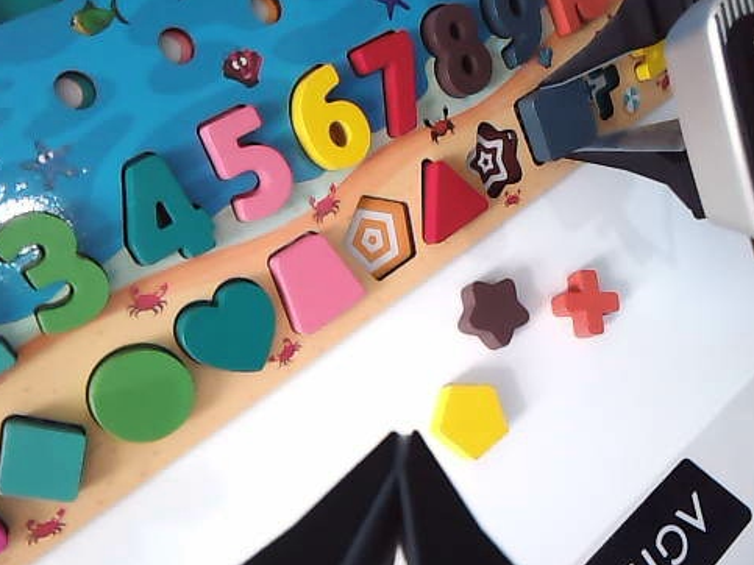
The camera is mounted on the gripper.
What's the left-right separation from the fingertips to the yellow pentagon at pixel column 467, row 422?
Right 1.1 centimeters.
What distance along the pointing axis separates the jaws from the yellow pentagon at pixel column 467, row 422?
15.5 centimeters.
